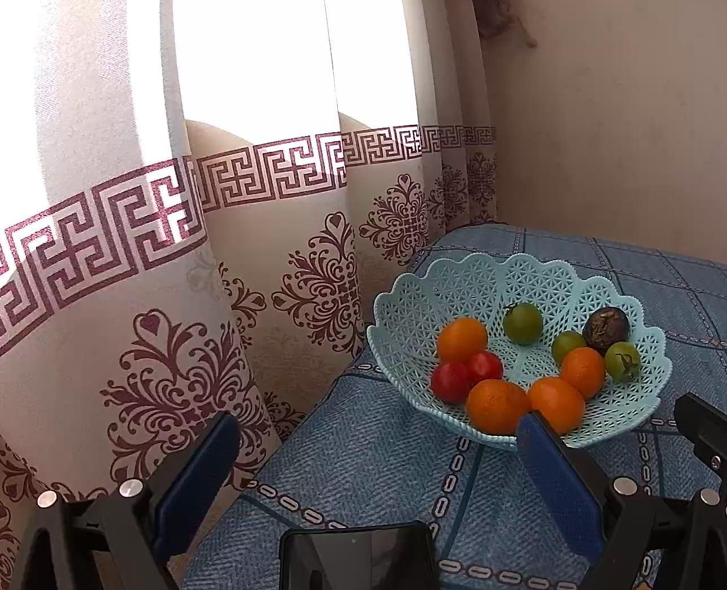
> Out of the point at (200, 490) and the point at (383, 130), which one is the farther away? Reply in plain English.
In terms of distance to the camera, between the point at (200, 490) and the point at (383, 130) the larger belongs to the point at (383, 130).
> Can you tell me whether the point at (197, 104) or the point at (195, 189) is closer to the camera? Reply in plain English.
Of the point at (197, 104) and the point at (195, 189), the lower depth value goes to the point at (195, 189).
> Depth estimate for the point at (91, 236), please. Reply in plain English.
Seen from the camera, the point at (91, 236) lies at a depth of 0.127 m.
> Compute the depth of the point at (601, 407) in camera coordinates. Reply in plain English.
The range from the camera to the point at (601, 407) is 0.188 m.
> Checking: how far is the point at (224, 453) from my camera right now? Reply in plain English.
The photo places the point at (224, 453) at a depth of 0.091 m.
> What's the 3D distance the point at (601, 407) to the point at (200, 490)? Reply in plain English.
In the real scene, the point at (601, 407) and the point at (200, 490) are separated by 0.238 m, point to point.
